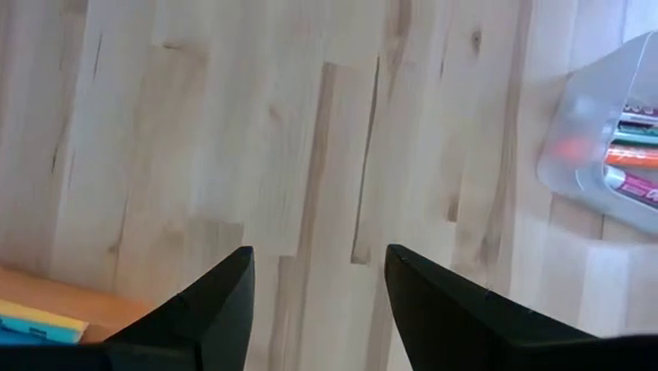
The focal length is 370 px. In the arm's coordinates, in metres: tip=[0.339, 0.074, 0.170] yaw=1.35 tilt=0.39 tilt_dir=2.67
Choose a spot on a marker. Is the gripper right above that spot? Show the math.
Marker: at (629, 183)
Where the gripper would land: (282, 231)
Gap right in the image ≈ 0.301 m
Gap up in the image ≈ 0.040 m
Image right, in the arm's axes = (cos(yaw), sin(yaw)) = (cos(1.35), sin(1.35)) = (0.219, 0.976)
Image up, in the arm's axes = (-sin(yaw), cos(yaw)) = (-0.976, 0.219)
Move = gap right × image right + gap up × image up = 0.301 × (0.219, 0.976) + 0.040 × (-0.976, 0.219) = (0.027, 0.303) m
New position = tip + move = (0.339, 0.074) + (0.027, 0.303) = (0.366, 0.377) m
Distance to move = √(0.027² + 0.303²) = 0.304 m
Lined up (within 0.02 m)? 0.304 ≥ 0.02, so no
